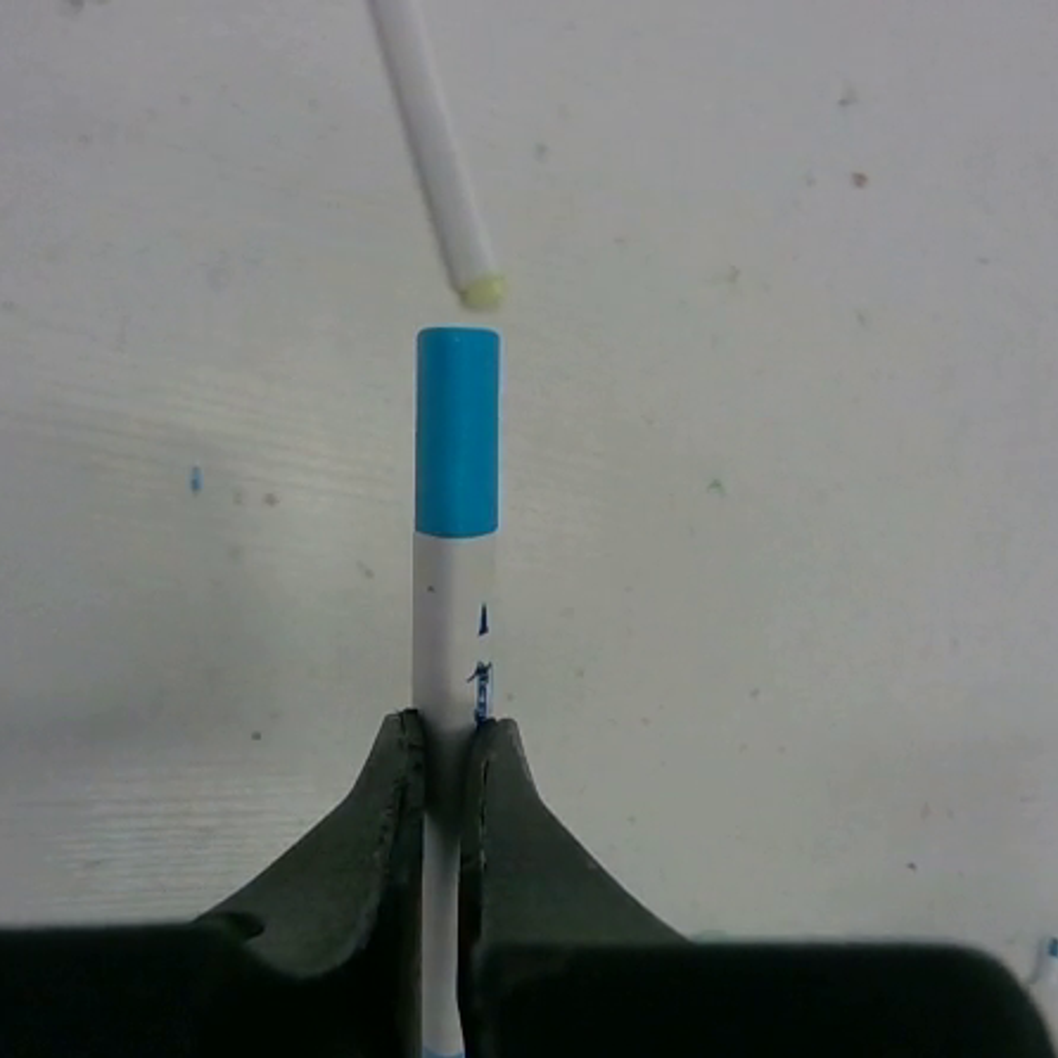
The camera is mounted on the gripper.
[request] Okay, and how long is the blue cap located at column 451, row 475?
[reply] 2.7cm
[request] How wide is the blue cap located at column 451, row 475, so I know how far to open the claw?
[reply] 1.0cm
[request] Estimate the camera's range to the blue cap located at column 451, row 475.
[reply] 12.1cm
